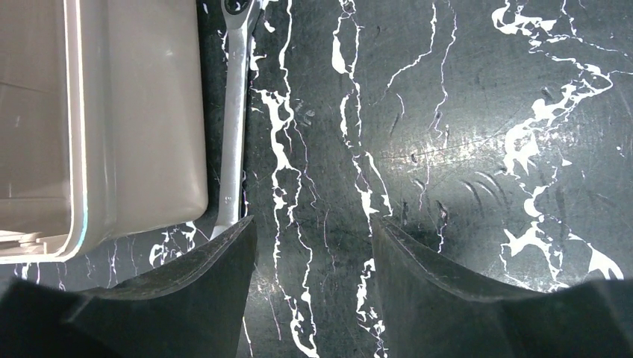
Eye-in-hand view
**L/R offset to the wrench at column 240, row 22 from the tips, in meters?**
0.055 meters to the left

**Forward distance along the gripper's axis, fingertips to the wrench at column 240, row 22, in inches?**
6.8 inches

